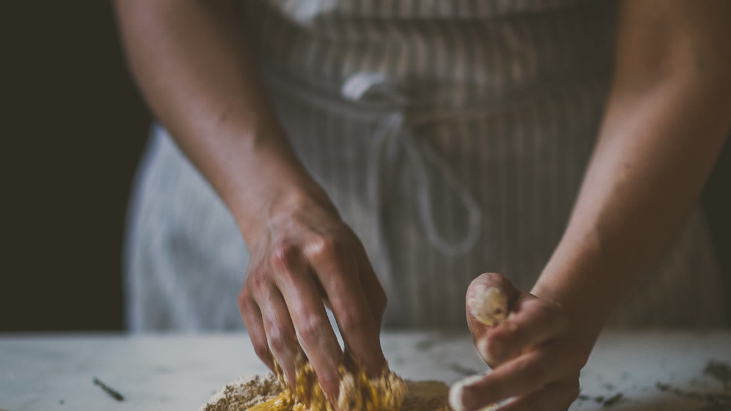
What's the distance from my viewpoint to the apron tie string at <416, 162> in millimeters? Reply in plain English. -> Maybe 1012 mm.
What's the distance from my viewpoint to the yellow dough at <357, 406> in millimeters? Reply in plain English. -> Maybe 725 mm.
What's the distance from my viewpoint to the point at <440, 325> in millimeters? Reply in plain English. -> Maybe 1067 mm.
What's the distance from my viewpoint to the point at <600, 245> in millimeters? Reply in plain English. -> Maybe 782 mm.
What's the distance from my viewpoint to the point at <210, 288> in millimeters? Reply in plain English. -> Maybe 1115 mm.
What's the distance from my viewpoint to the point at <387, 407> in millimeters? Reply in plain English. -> Maybe 739 mm.
